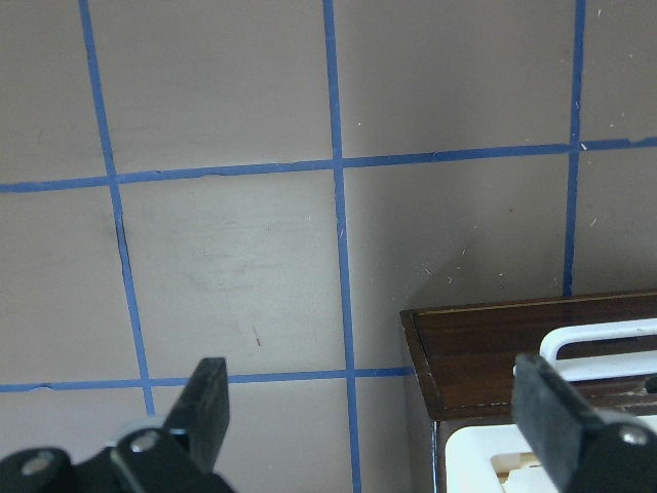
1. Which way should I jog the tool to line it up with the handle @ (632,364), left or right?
I'd say right.
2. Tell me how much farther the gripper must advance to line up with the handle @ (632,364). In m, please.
Around 0.200m to go.
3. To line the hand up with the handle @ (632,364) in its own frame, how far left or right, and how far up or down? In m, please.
It's 0.213m right and 0.095m down.
